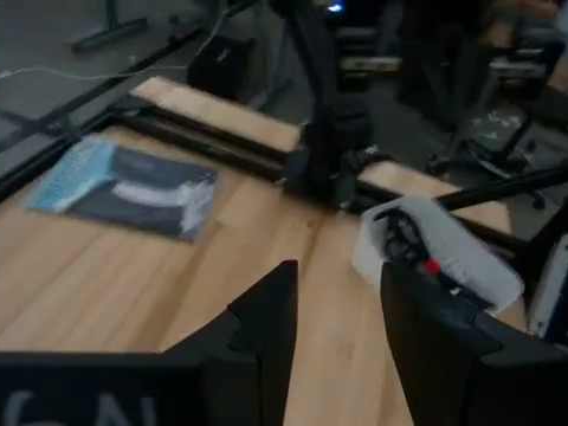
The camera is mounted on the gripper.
[request] Could you estimate how far the spot at 414,284 is from the camera? Roughly is fine.
[reply] Approximately 87 mm
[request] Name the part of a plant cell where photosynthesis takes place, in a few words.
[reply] The chloroplast
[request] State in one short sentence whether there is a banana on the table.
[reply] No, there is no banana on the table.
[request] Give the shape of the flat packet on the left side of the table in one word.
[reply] Rectangular
[request] Is the spot at 494,169 or is the spot at 444,92 the farther one from the camera?
[reply] The spot at 494,169
[request] Where along the depth axis is the spot at 379,234, counting from the camera? Roughly is fine.
[reply] Approximately 507 mm
[request] From the viewpoint of this shot, is the flat dark packet seen at 128,188 under 1200 mm away? Reply YES or NO.
[reply] YES
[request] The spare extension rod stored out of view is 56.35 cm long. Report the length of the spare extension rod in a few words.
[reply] 56.35 cm
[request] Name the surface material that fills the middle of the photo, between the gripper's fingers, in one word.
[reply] Wood
